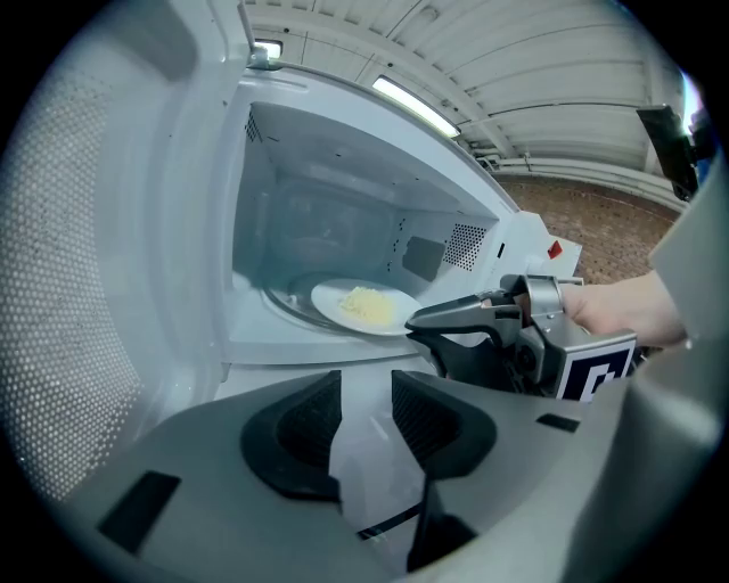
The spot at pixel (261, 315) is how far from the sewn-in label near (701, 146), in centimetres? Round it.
I don't see a sewn-in label.

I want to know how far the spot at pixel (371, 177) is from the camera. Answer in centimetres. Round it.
25 centimeters.

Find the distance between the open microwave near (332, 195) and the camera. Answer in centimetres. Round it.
32 centimeters.

